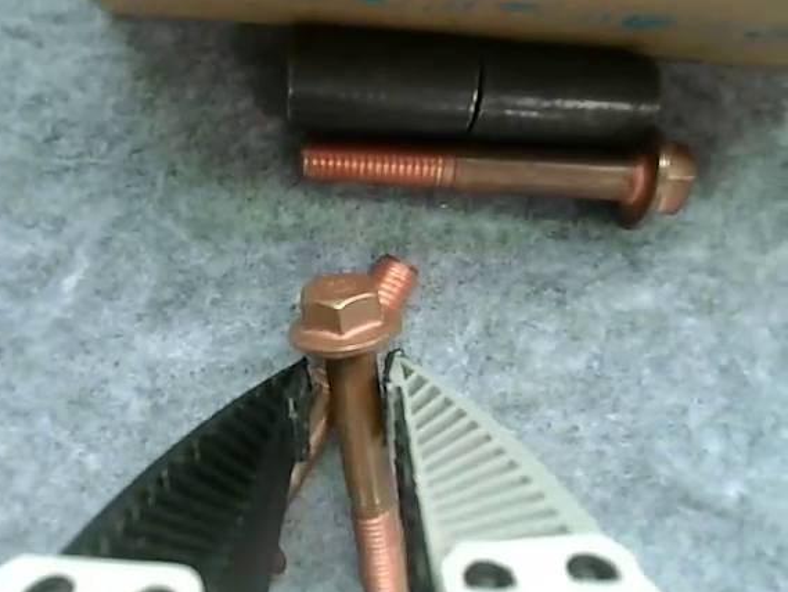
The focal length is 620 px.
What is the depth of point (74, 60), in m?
0.120
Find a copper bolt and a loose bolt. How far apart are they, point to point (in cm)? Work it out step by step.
Copper bolt: pixel (355, 427), depth ~ 12.1 cm
Loose bolt: pixel (497, 175), depth ~ 12.2 cm
Offset across the image ~ 5.6 cm
Depth offset = 12.2 - 12.1 = 0.1 cm
Distance = sqrt(offset across the image**2 + depth offset**2) = sqrt(5.6**2 + 0.1**2) = 5.6 cm
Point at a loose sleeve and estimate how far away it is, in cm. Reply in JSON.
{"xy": [470, 86], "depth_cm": 11.2}
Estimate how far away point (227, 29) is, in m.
0.122
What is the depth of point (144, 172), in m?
0.124
